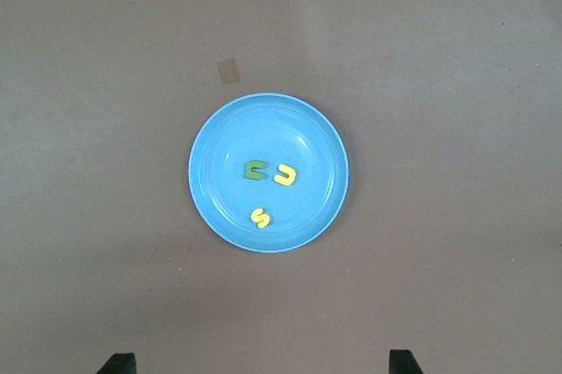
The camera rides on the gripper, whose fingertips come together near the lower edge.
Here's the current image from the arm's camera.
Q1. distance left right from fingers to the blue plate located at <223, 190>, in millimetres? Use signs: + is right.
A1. -79

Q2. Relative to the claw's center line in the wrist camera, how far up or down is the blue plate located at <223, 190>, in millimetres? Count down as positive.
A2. -41

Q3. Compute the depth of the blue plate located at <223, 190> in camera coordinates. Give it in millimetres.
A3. 550

